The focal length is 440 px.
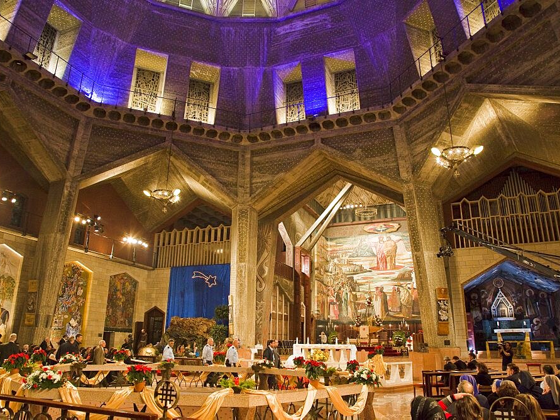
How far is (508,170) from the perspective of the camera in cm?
1532

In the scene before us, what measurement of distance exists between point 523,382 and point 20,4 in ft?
47.8

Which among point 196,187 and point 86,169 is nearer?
point 86,169

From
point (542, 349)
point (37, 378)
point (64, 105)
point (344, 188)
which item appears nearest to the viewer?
point (37, 378)

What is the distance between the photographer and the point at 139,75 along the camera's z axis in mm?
16054

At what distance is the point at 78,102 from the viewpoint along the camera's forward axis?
13425 millimetres

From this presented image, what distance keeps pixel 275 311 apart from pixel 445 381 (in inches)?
448

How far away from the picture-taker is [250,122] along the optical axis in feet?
53.3

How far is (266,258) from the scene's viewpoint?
16495 mm

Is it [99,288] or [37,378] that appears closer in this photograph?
[37,378]

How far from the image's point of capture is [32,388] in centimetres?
502

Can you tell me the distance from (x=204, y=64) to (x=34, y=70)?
596cm

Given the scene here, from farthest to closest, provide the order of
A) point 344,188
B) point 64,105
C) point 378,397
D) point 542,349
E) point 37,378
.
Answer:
point 344,188
point 542,349
point 64,105
point 378,397
point 37,378

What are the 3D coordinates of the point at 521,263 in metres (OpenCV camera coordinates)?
(6.57, 1.44, 12.01)

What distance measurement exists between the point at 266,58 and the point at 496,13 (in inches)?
306

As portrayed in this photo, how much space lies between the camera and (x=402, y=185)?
539 inches

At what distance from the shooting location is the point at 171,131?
15.3 meters

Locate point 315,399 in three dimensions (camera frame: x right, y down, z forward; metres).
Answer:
(0.43, 2.33, 5.41)

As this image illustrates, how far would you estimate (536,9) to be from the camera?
31.7 feet

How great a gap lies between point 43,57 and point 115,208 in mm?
5979

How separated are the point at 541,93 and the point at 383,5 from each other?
630cm

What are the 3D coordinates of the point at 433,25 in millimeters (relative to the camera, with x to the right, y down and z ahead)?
(4867, -5859, 14015)
